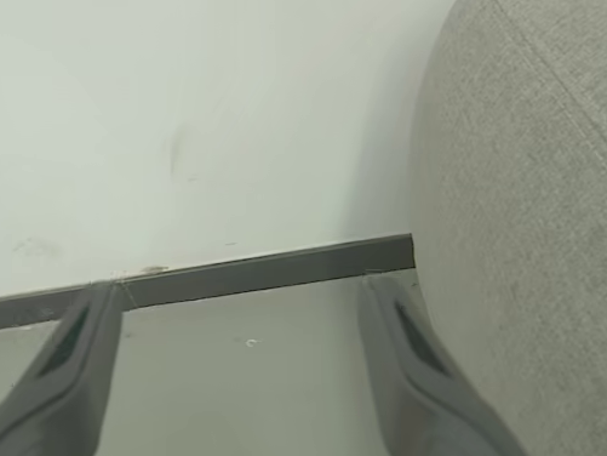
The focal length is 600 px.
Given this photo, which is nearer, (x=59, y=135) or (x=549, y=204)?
(x=549, y=204)

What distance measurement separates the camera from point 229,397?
54.1 centimetres

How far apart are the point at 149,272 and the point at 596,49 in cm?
46.2

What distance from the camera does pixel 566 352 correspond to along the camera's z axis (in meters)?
0.209

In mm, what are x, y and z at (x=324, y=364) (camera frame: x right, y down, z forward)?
(20, 126, 556)

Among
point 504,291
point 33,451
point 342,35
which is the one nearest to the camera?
point 33,451

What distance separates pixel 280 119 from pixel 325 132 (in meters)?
0.039

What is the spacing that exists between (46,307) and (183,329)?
0.521 ft

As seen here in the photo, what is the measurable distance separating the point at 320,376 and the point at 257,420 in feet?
0.229

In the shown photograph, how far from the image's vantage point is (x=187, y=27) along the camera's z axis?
43.3 centimetres

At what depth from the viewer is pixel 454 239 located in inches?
12.40

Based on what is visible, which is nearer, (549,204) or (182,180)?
(549,204)

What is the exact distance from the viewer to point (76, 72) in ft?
1.469

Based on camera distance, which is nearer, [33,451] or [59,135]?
[33,451]

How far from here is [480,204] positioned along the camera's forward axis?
28.1 centimetres

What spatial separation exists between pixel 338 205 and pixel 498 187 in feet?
0.980

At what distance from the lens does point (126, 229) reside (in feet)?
1.847

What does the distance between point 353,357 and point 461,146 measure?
0.976 ft

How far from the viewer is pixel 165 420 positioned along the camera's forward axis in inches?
20.89

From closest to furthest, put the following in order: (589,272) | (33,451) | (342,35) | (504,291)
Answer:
(33,451) < (589,272) < (504,291) < (342,35)

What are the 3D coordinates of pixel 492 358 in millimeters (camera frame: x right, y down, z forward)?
(79, 55, 263)

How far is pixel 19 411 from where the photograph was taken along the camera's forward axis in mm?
75

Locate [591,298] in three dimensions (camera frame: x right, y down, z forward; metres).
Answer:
(0.089, 0.023, 0.202)
